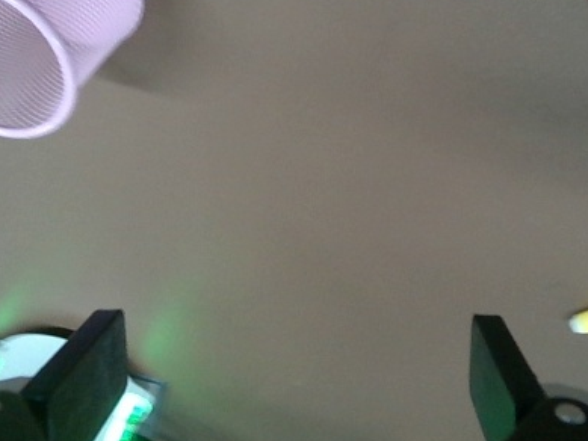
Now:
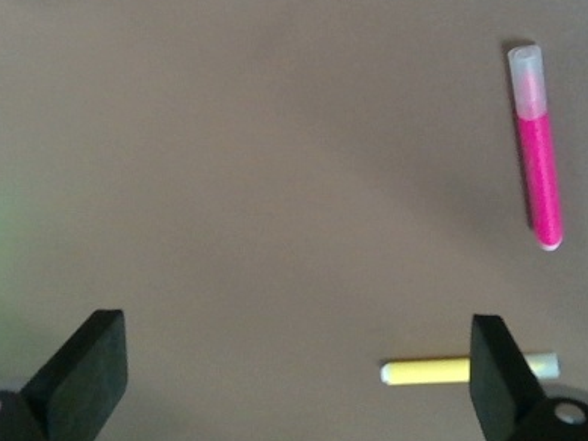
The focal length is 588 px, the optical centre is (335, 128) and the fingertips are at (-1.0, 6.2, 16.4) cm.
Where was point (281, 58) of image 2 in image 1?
[395, 66]
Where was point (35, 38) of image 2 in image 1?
[191, 122]
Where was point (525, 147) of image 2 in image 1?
out of view
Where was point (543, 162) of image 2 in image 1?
out of view
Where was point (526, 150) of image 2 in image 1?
out of view
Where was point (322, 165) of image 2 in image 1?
[459, 147]
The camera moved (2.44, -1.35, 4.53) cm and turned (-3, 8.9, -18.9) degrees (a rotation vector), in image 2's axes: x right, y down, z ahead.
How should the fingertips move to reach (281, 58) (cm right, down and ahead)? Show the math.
Same point in image 1: (395, 66)
Lens distortion: small
With the camera's turn undone = (395, 66) rotated by (3, -8.9, 18.9) degrees = (327, 44)
Parallax in x = 327 - 281 = 46 px
Pixels from centre = 327 - 335 = -8 px
Depth = (focal length * move right - pixels from centre * move ahead) / parallax = (588 * 2.44 - (-8) * 4.53) / 46 = (1434.72 - (-36.24)) / 46 = 1470.96 / 46 = 32.0 cm
Right of the camera = (x - centre x) * depth / focal length = (281 - 335) * 32.0 / 588 = -2.9 cm
Down from the camera = (y - centre y) * depth / focal length = (58 - 128) * 32.0 / 588 = -3.8 cm
From the fingertips = (right, down, depth) - fingertips = (-2.9, -3.8, 32.0) - (-1.0, 6.2, 16.4) = (-1.9, -10.0, 15.6) cm
Between the fingers? no
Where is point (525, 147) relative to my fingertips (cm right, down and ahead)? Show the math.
Same point in image 1: out of view, so can't triangulate
Estimated depth ≈ 31.2 cm
Right of the camera = (x - centre x) * depth / focal length = (525 - 335) * 31.2 / 588 = 10.1 cm
Down from the camera = (y - centre y) * depth / focal length = (147 - 128) * 31.2 / 588 = 1.0 cm
From the fingertips = (right, down, depth) - fingertips = (10.1, 1.0, 31.2) - (-1.0, 6.2, 16.4) = (11.1, -5.2, 14.8) cm
Between the fingers? no
